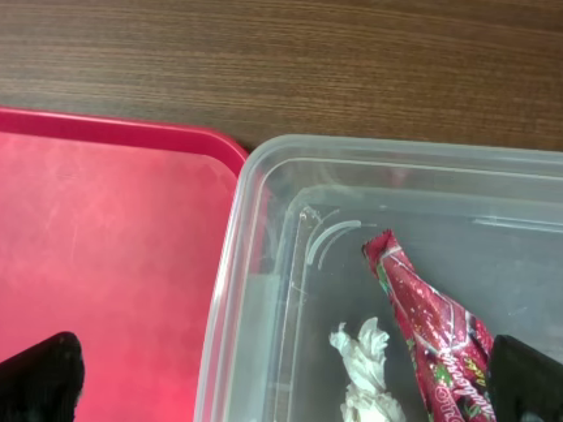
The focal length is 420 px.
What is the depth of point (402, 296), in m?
0.223
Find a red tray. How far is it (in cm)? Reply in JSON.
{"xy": [48, 214], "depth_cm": 27.5}
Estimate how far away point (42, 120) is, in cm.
27.3
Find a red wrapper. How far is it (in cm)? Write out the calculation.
Pixel: (448, 337)
Endpoints: (407, 345), (476, 319)
Span in the image = √((476 − 407)² + (345 − 319)²) = 74 px
True span ≈ 3.7 cm
Depth = focal length × true span / span in the image = 420 × 3.7 / 74 = 21.0 cm
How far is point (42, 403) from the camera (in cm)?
8.0
